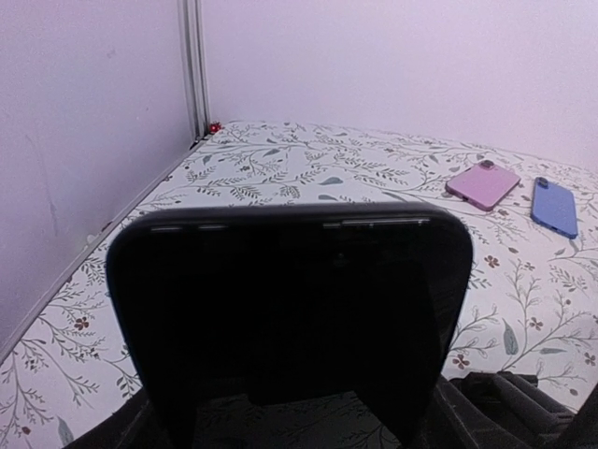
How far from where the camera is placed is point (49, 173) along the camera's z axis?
0.934 ft

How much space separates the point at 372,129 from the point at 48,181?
19.93 inches

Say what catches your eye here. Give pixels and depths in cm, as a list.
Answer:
- black phone (290, 318): 6.0 cm

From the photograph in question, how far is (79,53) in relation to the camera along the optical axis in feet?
0.94

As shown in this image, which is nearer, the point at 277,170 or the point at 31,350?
the point at 31,350

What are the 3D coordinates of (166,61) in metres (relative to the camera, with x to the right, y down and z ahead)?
(-0.218, -0.267, 0.462)

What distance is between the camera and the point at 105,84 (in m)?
0.34

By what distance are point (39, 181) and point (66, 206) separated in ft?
0.17

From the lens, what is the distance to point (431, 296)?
0.06 meters

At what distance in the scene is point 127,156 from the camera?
1.375ft

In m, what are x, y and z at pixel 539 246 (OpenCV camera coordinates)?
(0.271, 0.029, 0.283)

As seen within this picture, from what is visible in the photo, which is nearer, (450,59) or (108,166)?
(108,166)

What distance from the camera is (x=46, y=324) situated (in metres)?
0.20

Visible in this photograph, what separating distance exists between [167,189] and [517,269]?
0.40 meters

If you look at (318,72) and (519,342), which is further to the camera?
(318,72)

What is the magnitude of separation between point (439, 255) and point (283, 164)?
383mm

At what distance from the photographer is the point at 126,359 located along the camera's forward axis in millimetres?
189

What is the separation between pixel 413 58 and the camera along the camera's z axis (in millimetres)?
461
